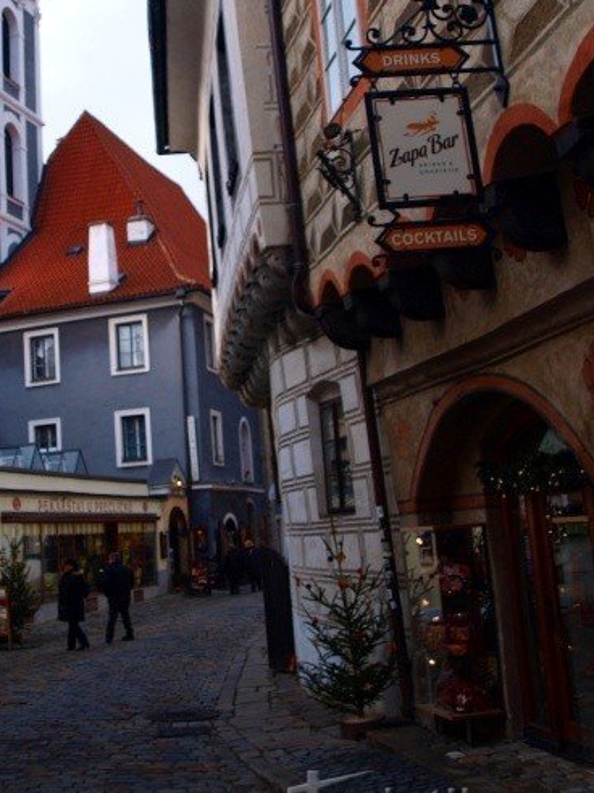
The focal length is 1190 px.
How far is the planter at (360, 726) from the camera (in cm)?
1003.9
